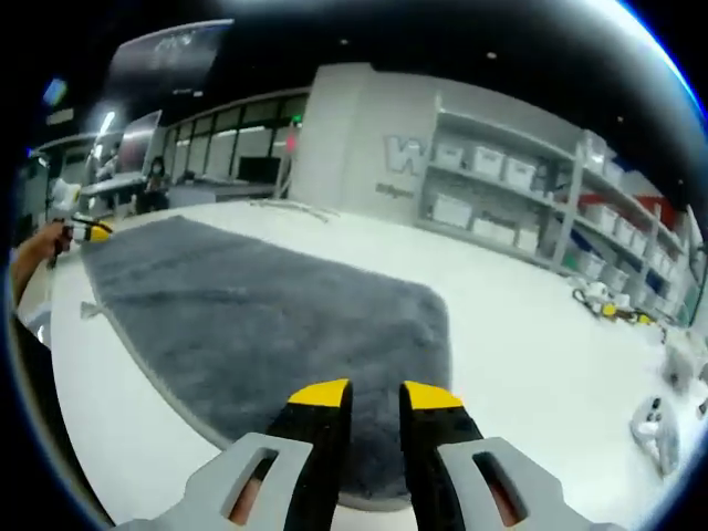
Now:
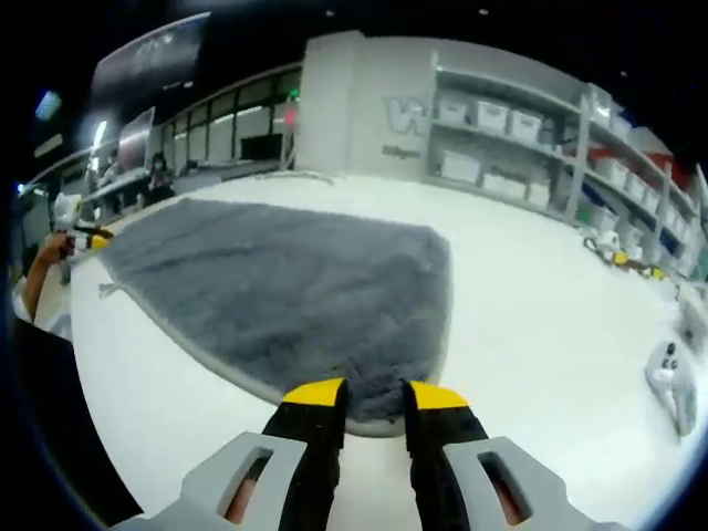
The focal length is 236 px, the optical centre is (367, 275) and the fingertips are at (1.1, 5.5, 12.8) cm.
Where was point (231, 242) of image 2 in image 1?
[224, 284]
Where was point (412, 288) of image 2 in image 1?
[414, 358]
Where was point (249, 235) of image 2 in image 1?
[242, 276]
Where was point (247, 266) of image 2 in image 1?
[241, 317]
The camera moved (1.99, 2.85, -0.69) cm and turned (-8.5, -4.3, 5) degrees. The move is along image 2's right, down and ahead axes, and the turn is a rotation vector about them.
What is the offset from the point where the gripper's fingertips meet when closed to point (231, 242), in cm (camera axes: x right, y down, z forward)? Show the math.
Same point in image 1: (224, 284)
Lens distortion: too large to triangulate
Depth by eye ≈ 26.5 cm
Right of the camera ≈ -17.5 cm
Down from the camera ≈ -4.2 cm
From the fingertips = (right, down, depth) - fingertips = (-17.5, -4.2, 26.5) - (1.1, 5.5, 12.8) = (-18.6, -9.7, 13.7) cm
Between the fingers? no
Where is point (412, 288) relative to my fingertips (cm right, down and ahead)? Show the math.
Same point in image 1: (414, 358)
Lens distortion: too large to triangulate
Depth by eye ≈ 20.7 cm
Right of the camera = (x - centre x) * depth / focal length = (412 - 367) * 20.7 / 236 = 3.9 cm
Down from the camera = (y - centre y) * depth / focal length = (288 - 275) * 20.7 / 236 = 1.1 cm
From the fingertips = (right, down, depth) - fingertips = (3.9, 1.1, 20.7) - (1.1, 5.5, 12.8) = (2.8, -4.4, 7.9) cm
Between the fingers? no
